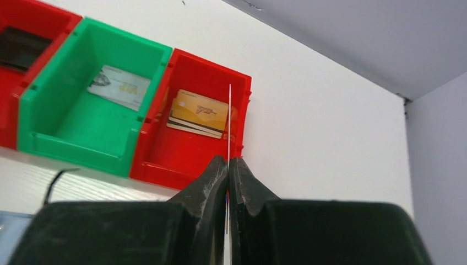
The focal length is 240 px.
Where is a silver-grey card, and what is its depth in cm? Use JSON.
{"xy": [118, 87], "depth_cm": 35.5}
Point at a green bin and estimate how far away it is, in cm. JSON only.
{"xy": [72, 127], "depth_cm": 31.8}
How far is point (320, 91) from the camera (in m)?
0.503
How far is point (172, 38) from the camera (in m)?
0.445
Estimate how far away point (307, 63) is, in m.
0.531
